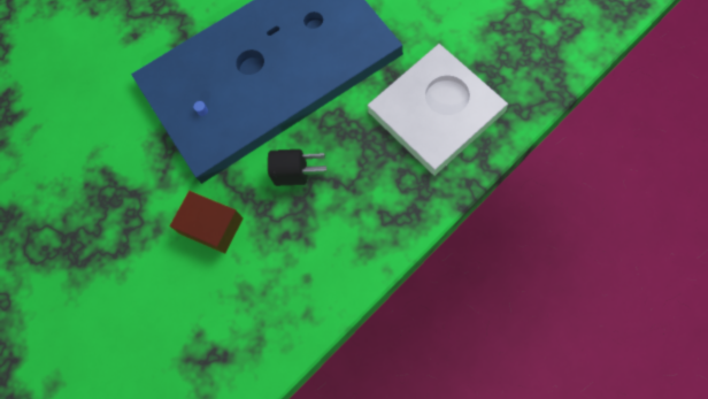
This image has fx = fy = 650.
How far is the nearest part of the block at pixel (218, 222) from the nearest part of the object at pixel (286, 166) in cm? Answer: 3.5
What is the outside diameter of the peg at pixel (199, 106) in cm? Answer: 0.9
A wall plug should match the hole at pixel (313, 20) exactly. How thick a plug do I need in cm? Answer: 1.7
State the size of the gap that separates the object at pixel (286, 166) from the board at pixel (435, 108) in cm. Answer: 5.6
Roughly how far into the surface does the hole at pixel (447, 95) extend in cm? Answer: 0.8
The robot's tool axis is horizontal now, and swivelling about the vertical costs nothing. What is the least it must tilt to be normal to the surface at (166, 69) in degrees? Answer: 90
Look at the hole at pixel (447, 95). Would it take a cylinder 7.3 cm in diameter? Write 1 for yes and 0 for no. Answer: 0
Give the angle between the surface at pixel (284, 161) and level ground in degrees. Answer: 3
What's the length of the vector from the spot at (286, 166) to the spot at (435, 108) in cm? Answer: 13.2
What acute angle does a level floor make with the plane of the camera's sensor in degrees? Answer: 19
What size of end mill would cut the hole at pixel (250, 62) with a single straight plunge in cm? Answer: 2.4
